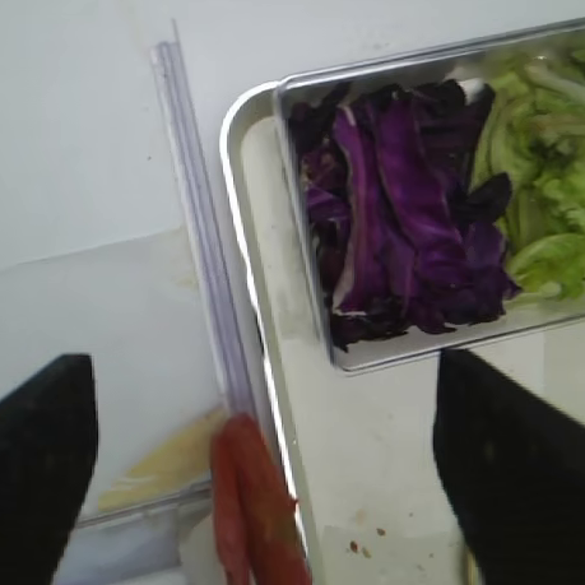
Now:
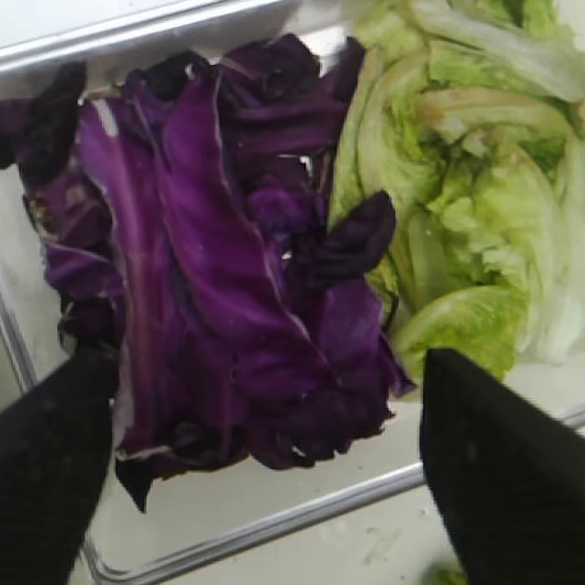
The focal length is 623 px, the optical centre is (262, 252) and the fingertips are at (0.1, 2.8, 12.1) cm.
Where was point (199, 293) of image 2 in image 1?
[399, 214]
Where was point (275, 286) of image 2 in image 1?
[446, 210]
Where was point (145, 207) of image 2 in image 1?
[368, 166]
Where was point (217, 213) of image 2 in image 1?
[413, 168]
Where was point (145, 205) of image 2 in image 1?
[368, 166]
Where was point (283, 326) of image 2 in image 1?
[449, 235]
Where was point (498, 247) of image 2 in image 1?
[577, 209]
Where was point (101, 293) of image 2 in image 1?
[331, 219]
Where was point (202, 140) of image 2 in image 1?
[406, 129]
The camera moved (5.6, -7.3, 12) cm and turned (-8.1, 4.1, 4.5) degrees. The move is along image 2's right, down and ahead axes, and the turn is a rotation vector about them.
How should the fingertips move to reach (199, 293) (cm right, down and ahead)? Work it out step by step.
Same point in image 1: (399, 214)
Lens distortion: small
Corrected for the turn = (399, 214) rotated by (8.1, -4.1, -4.5) degrees = (348, 116)
Shift in y = 116 - 293 = -177 px
Pixels from centre = 116 - 252 = -136 px
Depth = (focal length × move down - pixels from centre × move ahead) / shift = (623 × (-7.3) - (-136) × 12) / (-177) = (-4547.9 - (-1632)) / (-177) = -2915.9 / (-177) = 16.5 cm
Right of the camera = (x - centre x) × depth / focal length = (199 - 262) × 16.5 / 623 = -1.7 cm
Down from the camera = (y - centre y) × depth / focal length = (293 - 252) × 16.5 / 623 = 1.1 cm
Offset = (right, down, depth) - fingertips = (-1.7, 1.1, 16.5) - (0.1, 2.8, 12.1) = (-1.8, -1.7, 4.4) cm
Would the fingertips close on that exact spot? no
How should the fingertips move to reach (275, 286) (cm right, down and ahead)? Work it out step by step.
Same point in image 1: (446, 210)
Lens distortion: small
Corrected for the turn = (446, 210) rotated by (8.1, -4.1, -4.5) degrees = (394, 109)
Shift in y = 109 - 286 = -177 px
Pixels from centre = 109 - 252 = -143 px
Depth = (focal length × move down - pixels from centre × move ahead) / shift = (623 × (-7.3) - (-143) × 12) / (-177) = (-4547.9 - (-1716)) / (-177) = -2831.9 / (-177) = 16.0 cm
Right of the camera = (x - centre x) × depth / focal length = (275 - 262) × 16.0 / 623 = 0.3 cm
Down from the camera = (y - centre y) × depth / focal length = (286 - 252) × 16.0 / 623 = 0.9 cm
Offset = (right, down, depth) - fingertips = (0.3, 0.9, 16.0) - (0.1, 2.8, 12.1) = (0.2, -1.9, 3.9) cm
Would the fingertips close on that exact spot? no
